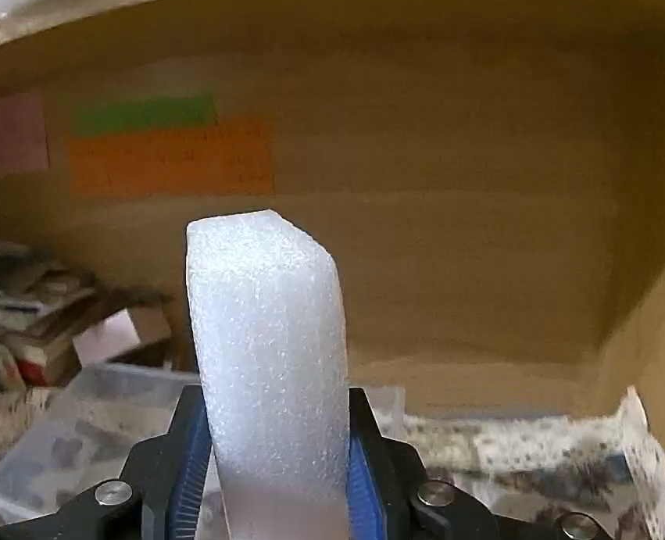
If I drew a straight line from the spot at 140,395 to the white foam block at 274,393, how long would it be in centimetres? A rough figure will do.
33 cm
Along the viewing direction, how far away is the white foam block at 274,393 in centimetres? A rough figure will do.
9 cm
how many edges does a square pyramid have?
8 edges
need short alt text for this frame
Gripper holding a white block
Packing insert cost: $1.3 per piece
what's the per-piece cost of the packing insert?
$1.3 per piece
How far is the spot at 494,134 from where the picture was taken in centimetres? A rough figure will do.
38 cm
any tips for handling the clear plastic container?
Lift it by its rim with a light grip so the thin walls don't flex or crack.
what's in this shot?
A gripper with black and blue jaws holds a white foam-like block upright, with a brown panel, colored paper notes and a clear plastic container behind it.
